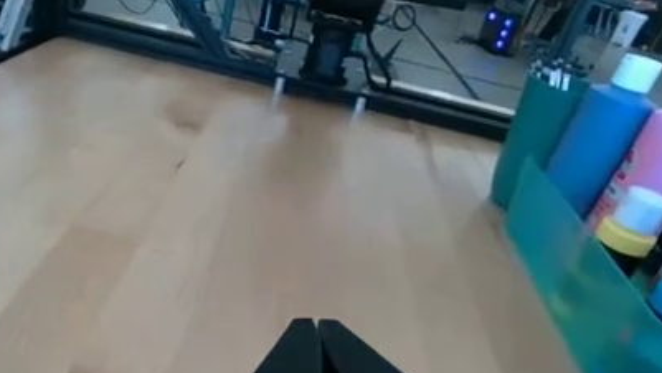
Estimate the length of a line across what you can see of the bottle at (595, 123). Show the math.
Physical size: about 4.6 cm
Opposite edges: (576, 111), (629, 145)
Size in the image = sqrt((629 - 576)^2 + (145 - 111)^2) = 63 px
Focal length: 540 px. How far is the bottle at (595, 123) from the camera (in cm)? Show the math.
Distance from the camera = focal length * physical size / size in the image = 540 * 4.6 / 63 = 39.4 cm
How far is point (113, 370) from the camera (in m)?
0.261
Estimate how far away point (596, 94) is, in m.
0.408
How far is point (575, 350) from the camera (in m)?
0.349
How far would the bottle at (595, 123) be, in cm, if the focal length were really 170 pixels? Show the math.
Distance from the camera = focal length * physical size / size in the image = 170 * 4.6 / 63 = 12.4 cm
